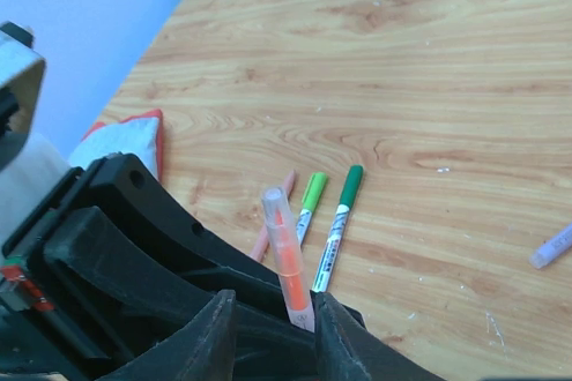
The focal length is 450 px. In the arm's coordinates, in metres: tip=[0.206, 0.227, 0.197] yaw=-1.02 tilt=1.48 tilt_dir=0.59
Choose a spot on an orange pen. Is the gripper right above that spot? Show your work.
Orange pen: pixel (277, 215)
Spot straight below the gripper: (295, 331)
Offset right in the picture ≈ 0.015 m, ignoring height (the point only appears left of the landing spot because of the viewpoint)
Offset up in the picture ≈ 0.019 m
Picture right, in the arm's axes = (cos(yaw), sin(yaw)) = (cos(-1.02), sin(-1.02)) = (0.523, -0.852)
Picture up, in the arm's axes = (-sin(yaw), cos(yaw)) = (0.852, 0.523)
Move = offset right × picture right + offset up × picture up = 0.015 × (0.523, -0.852) + 0.019 × (0.852, 0.523) = (0.024, -0.003) m
Target = tip + move = (0.206, 0.227) + (0.024, -0.003) = (0.230, 0.224) m
Distance to move = √(0.024² + (-0.003)²) = 0.024 m
Lined up (within 0.02 m)? 0.024 ≥ 0.02, so no
